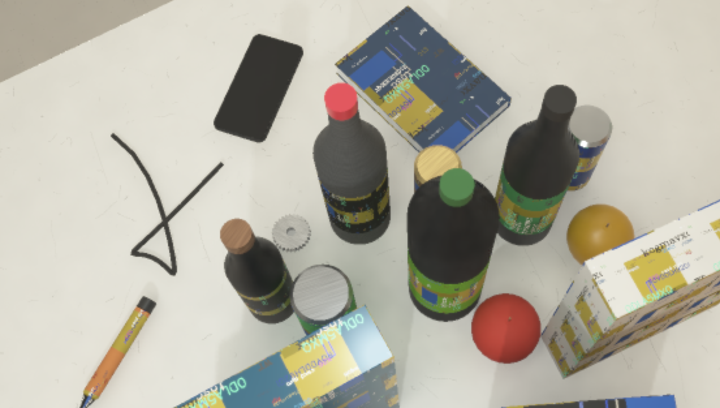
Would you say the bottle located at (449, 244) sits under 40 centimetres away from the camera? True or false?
false
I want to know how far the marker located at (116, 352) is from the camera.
100.3 centimetres
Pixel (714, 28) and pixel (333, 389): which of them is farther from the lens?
pixel (714, 28)
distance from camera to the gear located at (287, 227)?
105.6 centimetres
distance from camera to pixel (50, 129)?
113.6 centimetres
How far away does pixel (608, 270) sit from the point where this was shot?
73.0 centimetres
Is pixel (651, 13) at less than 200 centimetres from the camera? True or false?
true
